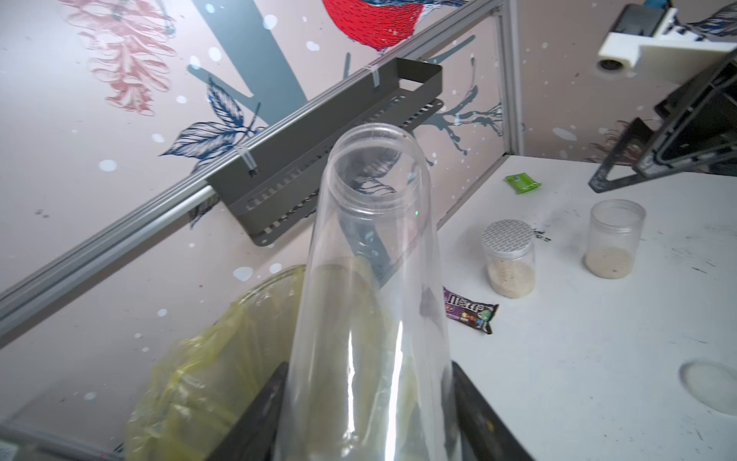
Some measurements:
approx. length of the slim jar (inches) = 5.3
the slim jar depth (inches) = 16.1
